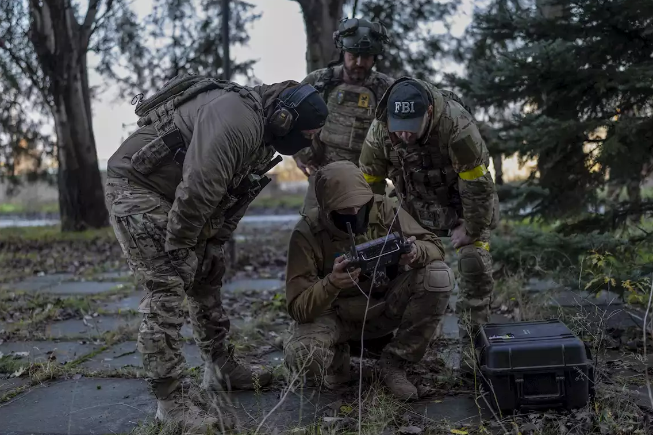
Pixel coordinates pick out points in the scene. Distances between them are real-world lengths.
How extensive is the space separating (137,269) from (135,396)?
0.85 m

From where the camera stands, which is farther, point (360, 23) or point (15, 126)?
point (15, 126)

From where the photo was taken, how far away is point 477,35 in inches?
244

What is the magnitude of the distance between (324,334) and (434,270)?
678mm

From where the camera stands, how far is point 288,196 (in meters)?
23.5

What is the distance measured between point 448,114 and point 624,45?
2.26m

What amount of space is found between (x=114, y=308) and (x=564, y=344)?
4.13m

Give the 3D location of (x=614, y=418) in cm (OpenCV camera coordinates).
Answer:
(126, 87, 279)

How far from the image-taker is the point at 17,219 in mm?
18338

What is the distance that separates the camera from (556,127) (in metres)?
4.93

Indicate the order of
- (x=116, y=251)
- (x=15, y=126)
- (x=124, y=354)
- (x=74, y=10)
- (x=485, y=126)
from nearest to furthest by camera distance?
(x=124, y=354)
(x=485, y=126)
(x=116, y=251)
(x=74, y=10)
(x=15, y=126)

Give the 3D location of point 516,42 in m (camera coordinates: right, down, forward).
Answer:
(2.05, -1.89, 6.81)

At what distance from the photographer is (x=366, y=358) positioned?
3.85 meters

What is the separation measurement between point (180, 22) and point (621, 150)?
28.0 feet

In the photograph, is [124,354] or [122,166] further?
[124,354]

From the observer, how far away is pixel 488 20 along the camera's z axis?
18.1 feet

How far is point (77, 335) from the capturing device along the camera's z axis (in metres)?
4.70

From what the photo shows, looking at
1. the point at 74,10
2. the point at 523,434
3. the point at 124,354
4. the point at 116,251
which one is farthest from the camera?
the point at 74,10

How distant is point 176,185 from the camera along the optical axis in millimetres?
3085

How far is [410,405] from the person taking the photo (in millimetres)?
3147

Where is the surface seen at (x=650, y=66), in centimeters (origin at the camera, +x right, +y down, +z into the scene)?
(229, -106, 448)

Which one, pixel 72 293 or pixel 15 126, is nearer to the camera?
pixel 72 293

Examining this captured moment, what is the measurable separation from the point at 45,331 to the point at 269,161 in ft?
8.78
